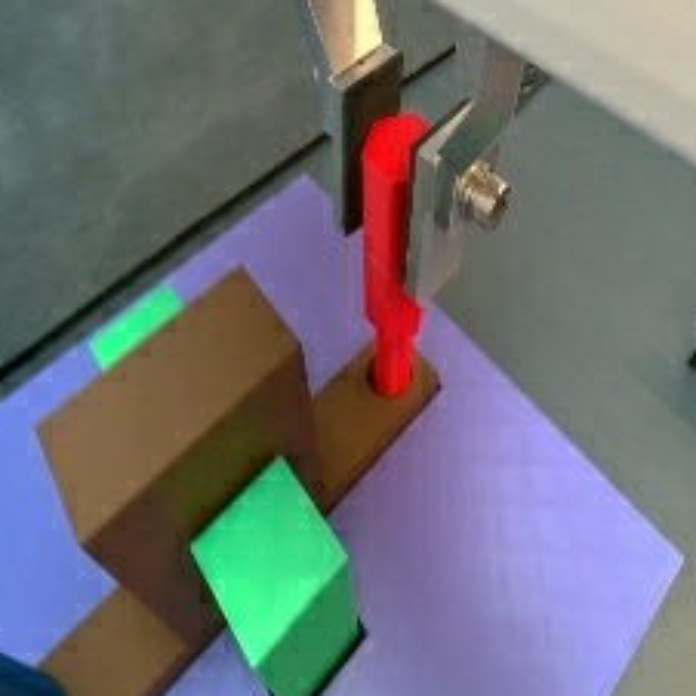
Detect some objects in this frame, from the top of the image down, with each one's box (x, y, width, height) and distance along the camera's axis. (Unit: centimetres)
brown block: [37, 271, 286, 376]; 11.2 cm
green block: [89, 286, 96, 87]; 16.5 cm
brown block: [314, 345, 126, 166]; 19.3 cm

